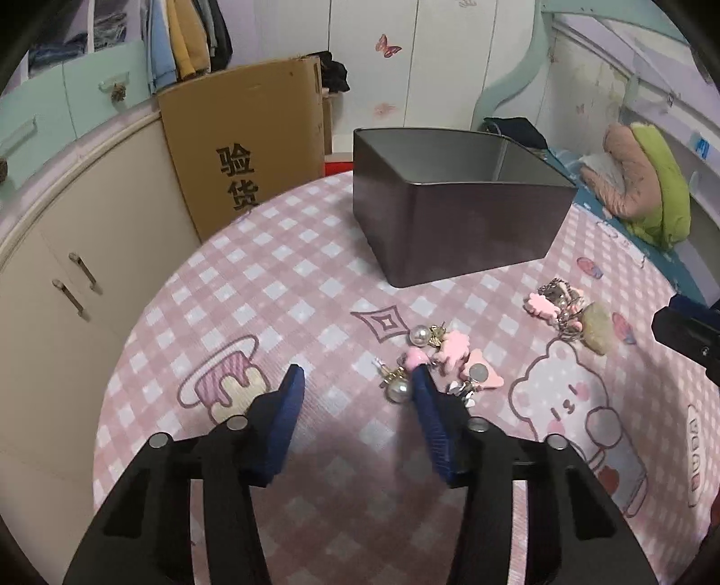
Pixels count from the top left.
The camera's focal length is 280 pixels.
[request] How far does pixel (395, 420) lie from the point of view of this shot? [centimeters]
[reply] Roughly 11.7 centimeters from the viewpoint.
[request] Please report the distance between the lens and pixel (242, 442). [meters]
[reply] 0.068 meters from the camera.
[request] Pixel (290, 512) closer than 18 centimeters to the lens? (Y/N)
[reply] Y
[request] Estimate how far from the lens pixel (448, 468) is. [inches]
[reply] Roughly 2.5 inches from the viewpoint.
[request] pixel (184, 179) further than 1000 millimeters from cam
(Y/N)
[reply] N
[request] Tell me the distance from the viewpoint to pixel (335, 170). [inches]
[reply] It's roughly 42.8 inches from the lens.
